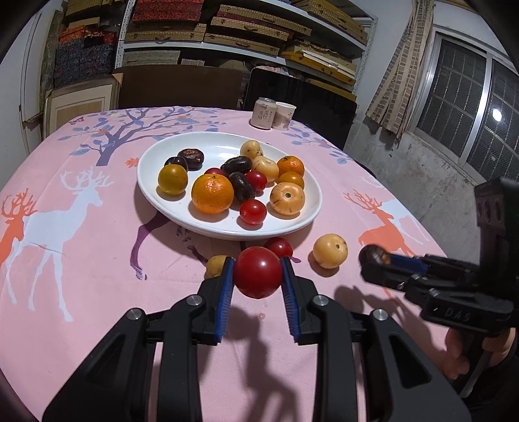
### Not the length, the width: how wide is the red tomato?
The breadth of the red tomato is about 3 cm.

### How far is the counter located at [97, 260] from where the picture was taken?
The counter lies at roughly 14 cm from the camera.

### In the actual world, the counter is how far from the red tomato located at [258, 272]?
Taking depth into account, the counter and the red tomato are 16 cm apart.

